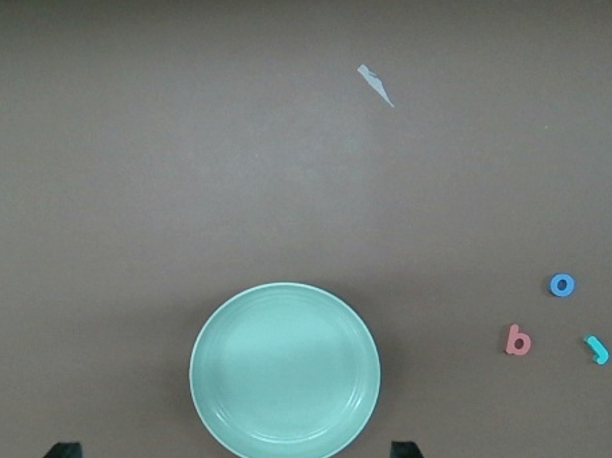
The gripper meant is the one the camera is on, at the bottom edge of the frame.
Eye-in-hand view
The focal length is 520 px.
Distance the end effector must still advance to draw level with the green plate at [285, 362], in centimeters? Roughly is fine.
39 cm
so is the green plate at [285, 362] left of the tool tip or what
no
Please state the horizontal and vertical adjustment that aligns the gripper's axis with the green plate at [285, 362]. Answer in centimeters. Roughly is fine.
right: 3 cm, then down: 8 cm
